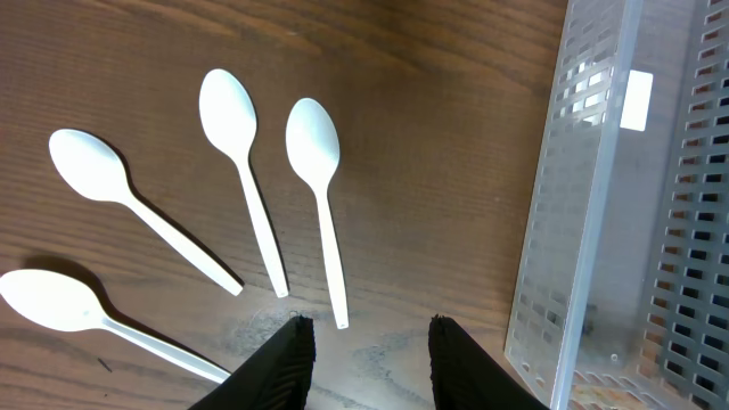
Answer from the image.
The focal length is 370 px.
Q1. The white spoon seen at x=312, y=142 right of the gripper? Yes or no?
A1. no

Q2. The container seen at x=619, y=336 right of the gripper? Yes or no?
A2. yes

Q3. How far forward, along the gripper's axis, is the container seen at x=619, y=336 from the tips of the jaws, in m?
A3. 0.146 metres

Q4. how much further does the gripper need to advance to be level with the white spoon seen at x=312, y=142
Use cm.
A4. 19.1 centimetres

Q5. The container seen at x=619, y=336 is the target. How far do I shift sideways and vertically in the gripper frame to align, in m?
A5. right: 0.201 metres and down: 0.150 metres

